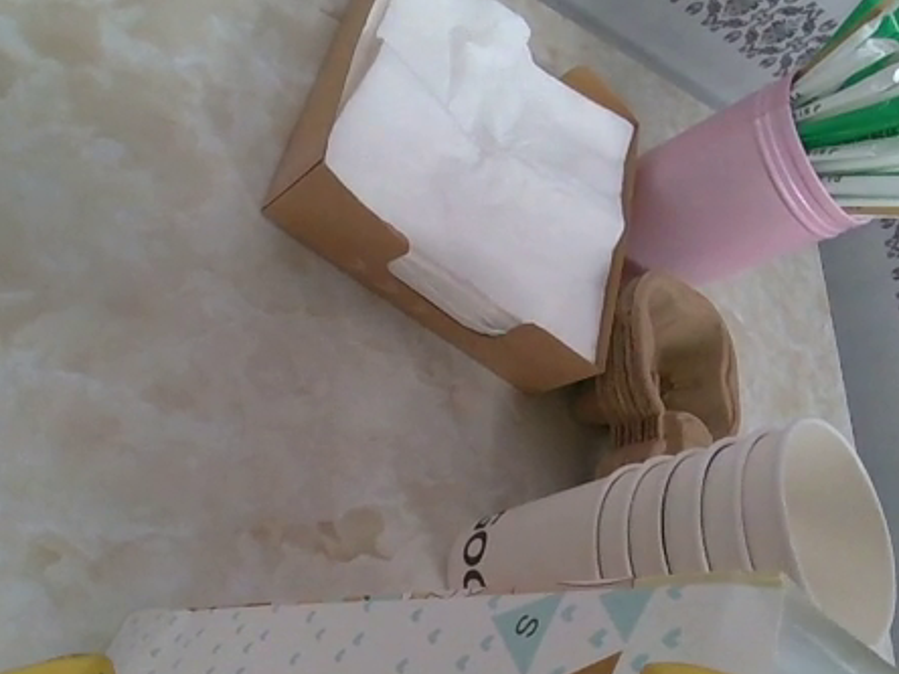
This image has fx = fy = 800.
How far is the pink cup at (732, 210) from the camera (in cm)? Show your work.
Actual size ~ 9.8 cm
Edge pixels: (689, 130), (760, 262)
Size in pixels = sqrt((760 - 689)**2 + (262 - 130)**2) = 150 px
Depth = focal length * actual size / size in pixels = 800 * 9.8 / 150 = 52.3 cm
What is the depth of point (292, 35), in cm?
45.5
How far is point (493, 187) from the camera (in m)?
0.46
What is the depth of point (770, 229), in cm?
49.3
